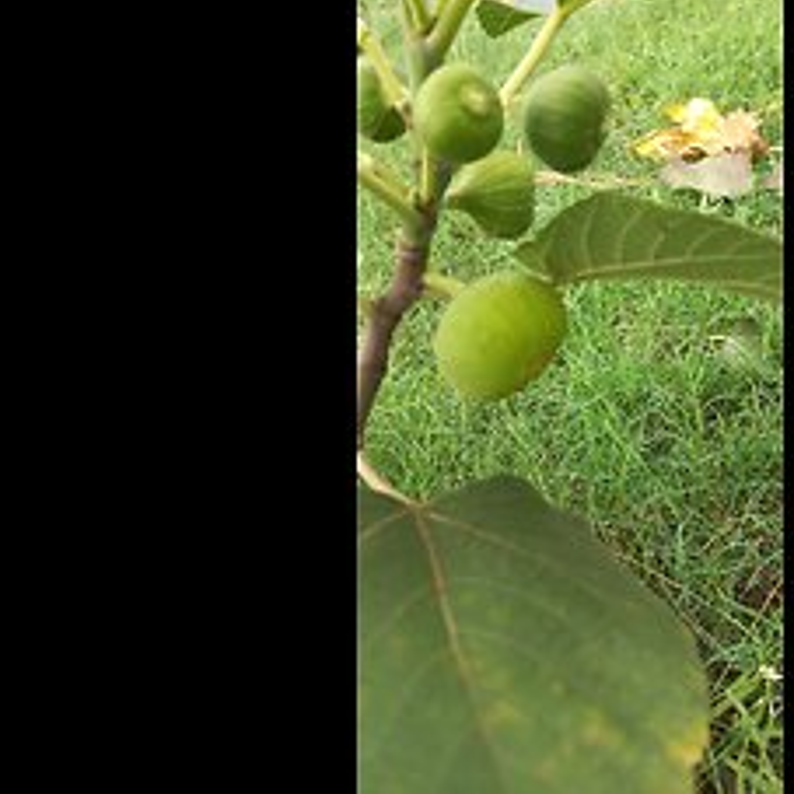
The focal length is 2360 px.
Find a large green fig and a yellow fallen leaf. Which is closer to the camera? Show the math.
Large green fig: at (498, 334), depth: about 72.6 cm
Yellow fallen leaf: at (704, 134), depth: about 178.7 cm
Comparison: 72.6 < 178.7
Closer: large green fig
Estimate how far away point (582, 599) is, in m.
0.692
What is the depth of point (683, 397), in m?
1.411
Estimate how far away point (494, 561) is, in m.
0.710
